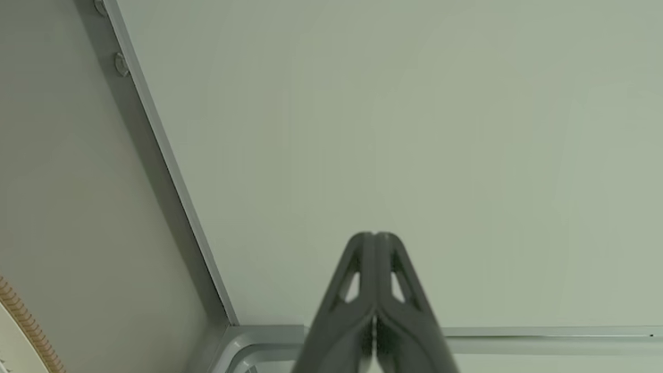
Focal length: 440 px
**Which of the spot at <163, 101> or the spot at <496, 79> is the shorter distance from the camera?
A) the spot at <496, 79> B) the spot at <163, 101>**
A

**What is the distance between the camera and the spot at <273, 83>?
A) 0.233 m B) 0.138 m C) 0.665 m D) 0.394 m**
C

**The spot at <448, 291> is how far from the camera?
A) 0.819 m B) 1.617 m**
A

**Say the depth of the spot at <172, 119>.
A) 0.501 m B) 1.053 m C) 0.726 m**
C

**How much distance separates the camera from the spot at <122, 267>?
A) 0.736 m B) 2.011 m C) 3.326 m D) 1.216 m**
A

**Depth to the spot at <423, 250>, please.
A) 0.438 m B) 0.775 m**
B

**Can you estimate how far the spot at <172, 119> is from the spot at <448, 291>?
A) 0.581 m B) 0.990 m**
A

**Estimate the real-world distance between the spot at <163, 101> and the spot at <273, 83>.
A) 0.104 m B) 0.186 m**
B

